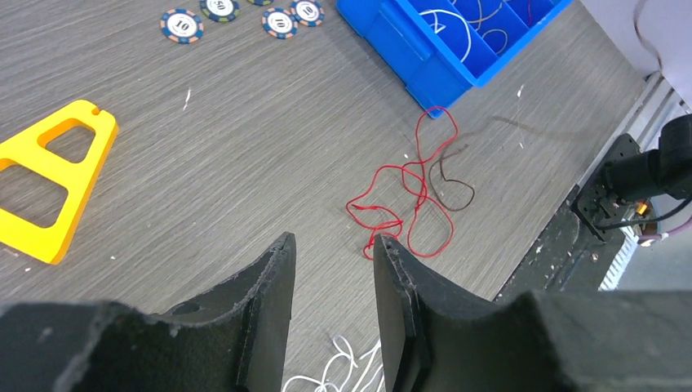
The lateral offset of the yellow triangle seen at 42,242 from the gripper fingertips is 225 mm left.
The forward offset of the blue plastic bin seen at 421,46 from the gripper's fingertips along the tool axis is 284 mm.
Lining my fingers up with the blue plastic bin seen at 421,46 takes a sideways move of 85 mm right.
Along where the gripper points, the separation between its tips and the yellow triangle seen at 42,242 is 61 mm.
